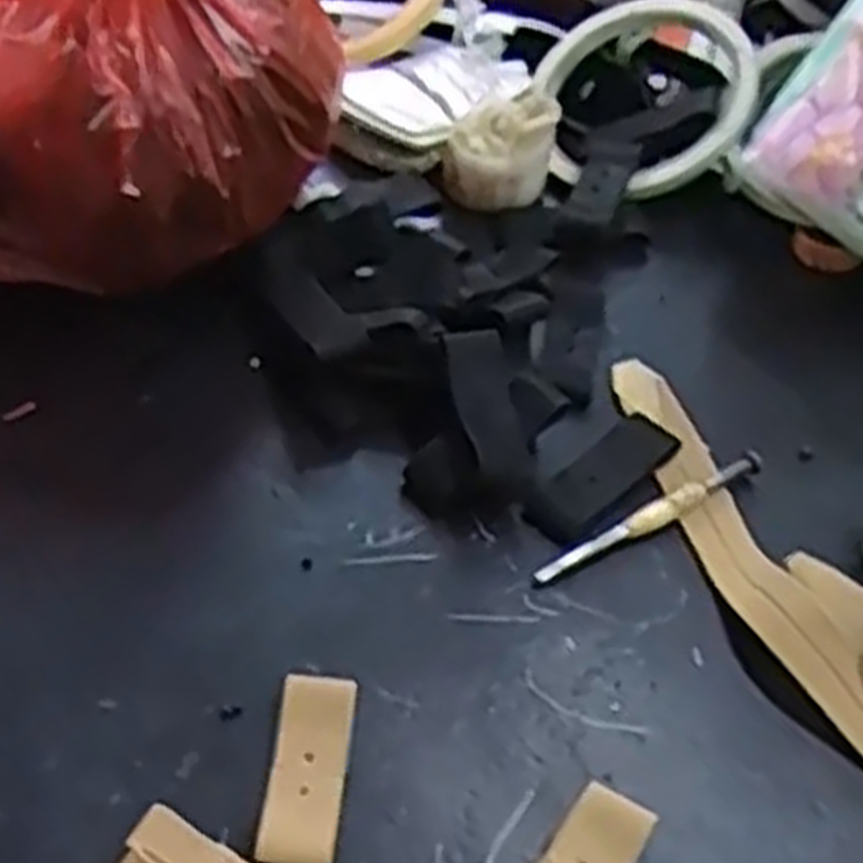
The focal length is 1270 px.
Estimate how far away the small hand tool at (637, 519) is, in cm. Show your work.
Edge pixels: (534, 586), (758, 455)
True size parallel to the image plane ≈ 8.7 cm
Size in pixels = √((758 − 534)² + (586 − 455)²) = 259 px
Distance = focal length × true size ÷ size in pixels = 1270 × 8.7 ÷ 259 = 42.7 cm
